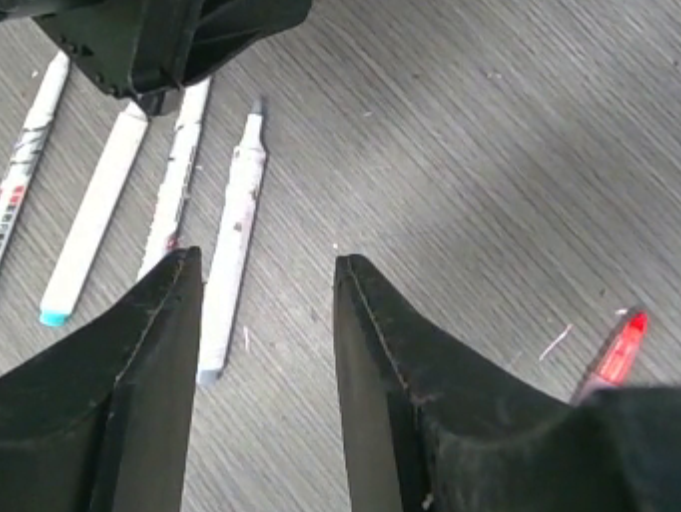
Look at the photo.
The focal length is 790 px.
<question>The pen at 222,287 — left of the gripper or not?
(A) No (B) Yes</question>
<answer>(B)</answer>
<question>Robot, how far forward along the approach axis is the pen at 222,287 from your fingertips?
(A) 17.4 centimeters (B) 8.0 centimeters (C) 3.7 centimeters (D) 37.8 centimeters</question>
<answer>(B)</answer>
